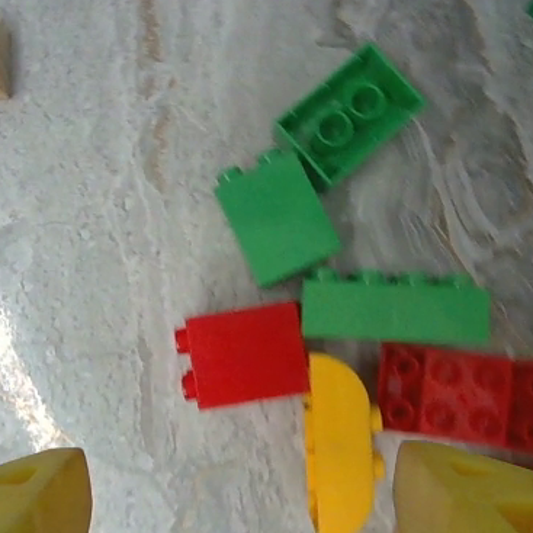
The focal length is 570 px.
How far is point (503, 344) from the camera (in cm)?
22.2
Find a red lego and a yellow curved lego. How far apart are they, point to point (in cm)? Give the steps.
Red lego: pixel (243, 353), depth ≈ 19.2 cm
Yellow curved lego: pixel (339, 468), depth ≈ 18.8 cm
Gap across the image ≈ 4.9 cm
Depth gap = 19.2 - 18.8 = 0.4 cm
Total distance = sqrt(gap across the image^2 + depth gap^2) = sqrt(4.9^2 + 0.4^2) = 4.9 cm
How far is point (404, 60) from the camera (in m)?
0.233
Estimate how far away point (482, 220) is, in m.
0.227
